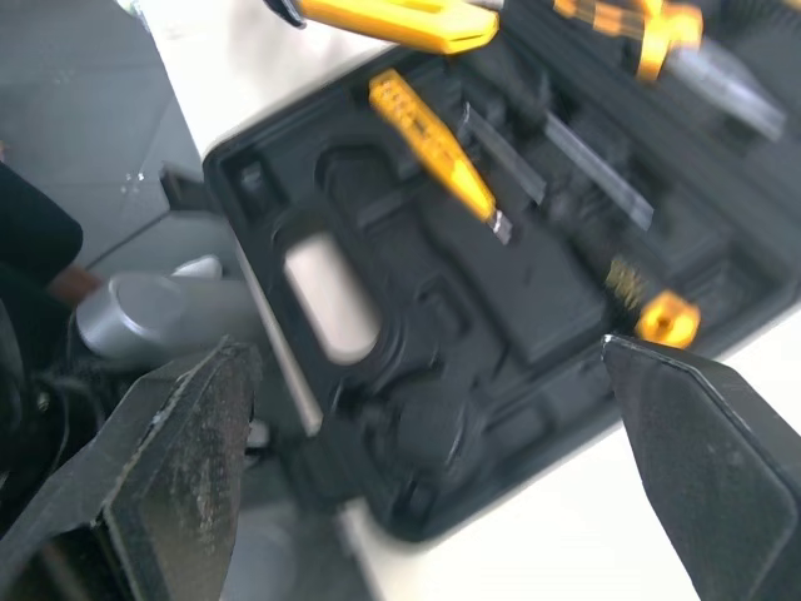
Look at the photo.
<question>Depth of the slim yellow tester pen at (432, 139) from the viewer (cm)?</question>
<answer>25.0 centimeters.</answer>
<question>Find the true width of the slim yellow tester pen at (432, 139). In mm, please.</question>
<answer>20 millimeters.</answer>
